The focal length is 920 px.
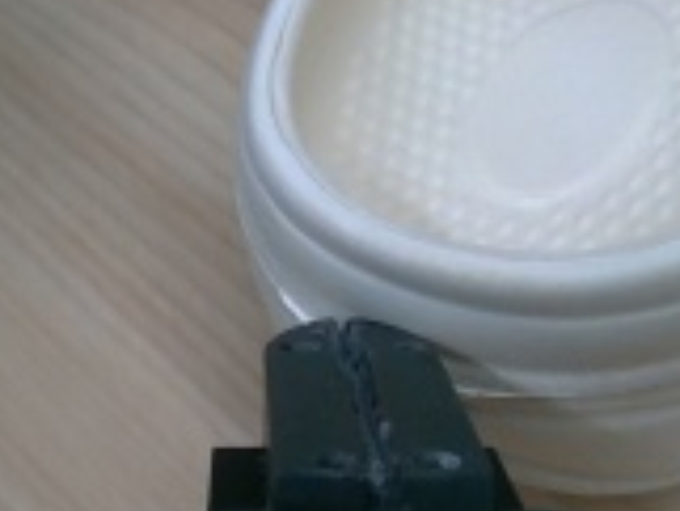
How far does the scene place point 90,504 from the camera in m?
0.159

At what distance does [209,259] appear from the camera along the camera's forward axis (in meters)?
0.184

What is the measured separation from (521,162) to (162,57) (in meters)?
0.116

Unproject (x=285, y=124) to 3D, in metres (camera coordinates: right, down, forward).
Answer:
(-0.007, -0.017, 0.120)

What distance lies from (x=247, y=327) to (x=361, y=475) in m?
0.096

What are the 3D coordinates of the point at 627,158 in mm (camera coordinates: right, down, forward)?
(38, -12, 126)

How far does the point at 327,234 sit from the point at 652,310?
0.118 ft

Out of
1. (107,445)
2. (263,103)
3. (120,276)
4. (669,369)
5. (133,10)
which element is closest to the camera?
(669,369)

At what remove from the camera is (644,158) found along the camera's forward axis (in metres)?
0.125

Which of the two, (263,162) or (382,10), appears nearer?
(263,162)

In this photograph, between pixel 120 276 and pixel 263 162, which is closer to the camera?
pixel 263 162

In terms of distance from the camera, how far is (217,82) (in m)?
0.213

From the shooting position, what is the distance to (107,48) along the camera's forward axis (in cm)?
22.6

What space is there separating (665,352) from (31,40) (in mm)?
188

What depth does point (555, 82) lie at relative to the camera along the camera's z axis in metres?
0.143

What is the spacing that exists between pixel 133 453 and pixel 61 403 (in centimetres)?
2.0

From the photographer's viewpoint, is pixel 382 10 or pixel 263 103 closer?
pixel 263 103

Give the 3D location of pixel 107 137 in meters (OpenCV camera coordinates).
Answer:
(-0.053, -0.027, 0.210)

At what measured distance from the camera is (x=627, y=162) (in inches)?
4.96

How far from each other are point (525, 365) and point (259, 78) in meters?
0.055

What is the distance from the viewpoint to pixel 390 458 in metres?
0.081

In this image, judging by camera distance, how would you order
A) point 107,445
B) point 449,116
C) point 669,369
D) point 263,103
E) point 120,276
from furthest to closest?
point 120,276
point 107,445
point 449,116
point 263,103
point 669,369

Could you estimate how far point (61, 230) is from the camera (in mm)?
197
